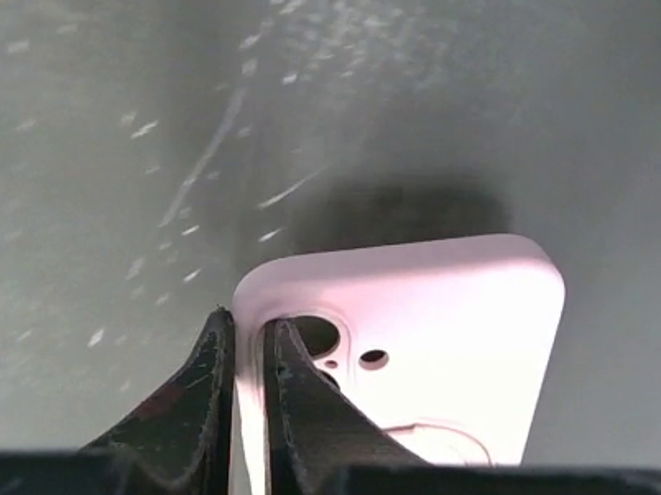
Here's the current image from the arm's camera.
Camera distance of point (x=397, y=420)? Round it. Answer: Roughly 7 inches.
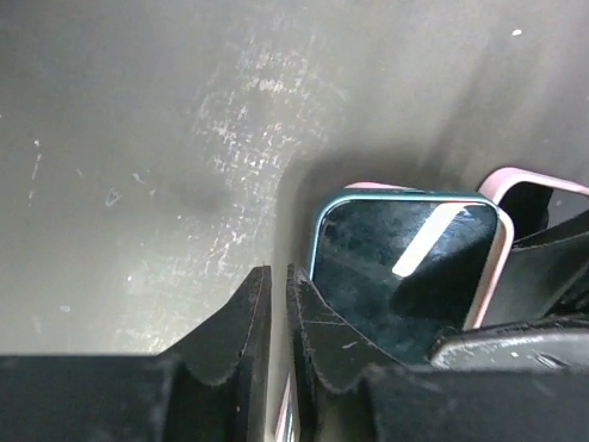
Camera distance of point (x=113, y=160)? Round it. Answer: Roughly 6 inches.
